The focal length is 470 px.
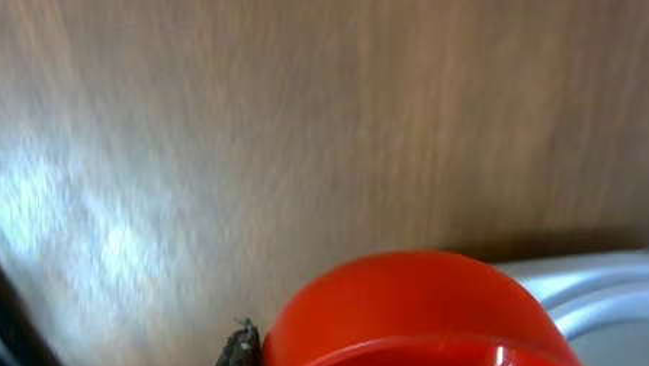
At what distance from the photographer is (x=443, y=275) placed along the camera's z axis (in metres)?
0.09

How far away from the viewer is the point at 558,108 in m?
0.25

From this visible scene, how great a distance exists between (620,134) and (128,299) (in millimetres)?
296

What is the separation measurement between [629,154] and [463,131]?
0.327 feet

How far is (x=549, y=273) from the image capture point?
29.1cm

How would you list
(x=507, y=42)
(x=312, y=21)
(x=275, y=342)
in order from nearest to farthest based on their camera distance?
(x=275, y=342), (x=312, y=21), (x=507, y=42)

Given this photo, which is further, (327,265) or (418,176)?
(327,265)

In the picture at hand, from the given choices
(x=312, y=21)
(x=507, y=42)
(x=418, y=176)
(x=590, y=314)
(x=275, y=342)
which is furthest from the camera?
(x=590, y=314)

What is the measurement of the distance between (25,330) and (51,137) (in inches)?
5.95

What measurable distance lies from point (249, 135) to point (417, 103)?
0.08 meters

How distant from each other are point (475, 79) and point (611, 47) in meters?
0.07

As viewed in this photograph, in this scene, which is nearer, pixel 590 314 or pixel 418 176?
pixel 418 176

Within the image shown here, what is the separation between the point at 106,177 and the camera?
0.23 meters

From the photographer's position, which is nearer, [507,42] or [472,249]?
[507,42]

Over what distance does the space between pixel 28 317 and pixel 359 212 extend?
0.22 meters

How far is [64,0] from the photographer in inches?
7.26

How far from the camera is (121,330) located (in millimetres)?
298

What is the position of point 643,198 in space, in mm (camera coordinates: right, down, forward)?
(187, 9, 296)

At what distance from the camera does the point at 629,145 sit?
0.27 m

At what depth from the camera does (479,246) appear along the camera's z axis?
11.73 inches

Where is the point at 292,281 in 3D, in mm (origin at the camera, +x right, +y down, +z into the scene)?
(-20, 61, 293)

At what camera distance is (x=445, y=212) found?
10.96 inches

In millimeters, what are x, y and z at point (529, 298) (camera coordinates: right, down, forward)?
(36, 21, 88)
